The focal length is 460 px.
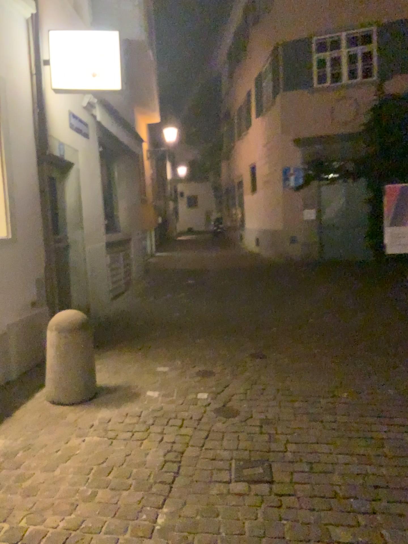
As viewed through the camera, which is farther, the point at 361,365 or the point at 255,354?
the point at 255,354

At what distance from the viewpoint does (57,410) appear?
11.0ft

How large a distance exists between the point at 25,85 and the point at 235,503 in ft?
12.5

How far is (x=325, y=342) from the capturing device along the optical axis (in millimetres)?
4992

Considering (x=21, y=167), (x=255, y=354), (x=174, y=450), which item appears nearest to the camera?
(x=174, y=450)

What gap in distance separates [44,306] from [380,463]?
3.37 meters

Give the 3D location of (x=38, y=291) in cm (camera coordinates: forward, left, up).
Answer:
(442, 160, -24)

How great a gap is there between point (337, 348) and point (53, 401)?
2872 millimetres

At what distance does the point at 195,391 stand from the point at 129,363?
3.05 ft

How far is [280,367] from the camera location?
4309 mm

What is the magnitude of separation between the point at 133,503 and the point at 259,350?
2683 millimetres

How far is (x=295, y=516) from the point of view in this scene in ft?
7.27

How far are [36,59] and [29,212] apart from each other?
4.98ft

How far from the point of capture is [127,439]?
294 cm

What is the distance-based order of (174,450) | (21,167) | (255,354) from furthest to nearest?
(255,354), (21,167), (174,450)

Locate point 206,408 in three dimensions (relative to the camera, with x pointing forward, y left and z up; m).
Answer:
(3.45, -0.02, -1.07)

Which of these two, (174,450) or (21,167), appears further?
(21,167)

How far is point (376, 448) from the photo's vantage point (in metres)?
2.85

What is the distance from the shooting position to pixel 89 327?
11.9 feet

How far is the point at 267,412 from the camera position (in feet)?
11.1

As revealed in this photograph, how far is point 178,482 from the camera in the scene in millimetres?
2496

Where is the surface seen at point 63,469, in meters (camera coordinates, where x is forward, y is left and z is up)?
(2.60, 0.79, -1.16)
